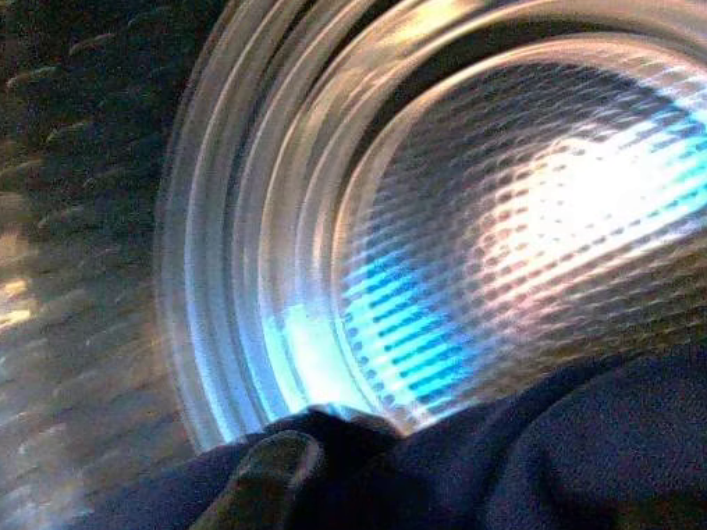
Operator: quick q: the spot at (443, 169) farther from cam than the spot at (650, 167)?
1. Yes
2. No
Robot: 1
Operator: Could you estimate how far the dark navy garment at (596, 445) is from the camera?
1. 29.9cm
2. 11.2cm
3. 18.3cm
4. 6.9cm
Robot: 4
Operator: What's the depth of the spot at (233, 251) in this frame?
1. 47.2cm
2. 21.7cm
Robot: 1
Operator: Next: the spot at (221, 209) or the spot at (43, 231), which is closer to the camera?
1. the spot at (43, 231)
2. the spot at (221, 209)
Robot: 1
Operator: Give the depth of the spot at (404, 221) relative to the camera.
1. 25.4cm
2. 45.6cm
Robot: 2
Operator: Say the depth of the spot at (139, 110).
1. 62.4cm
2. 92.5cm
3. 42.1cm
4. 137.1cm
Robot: 3
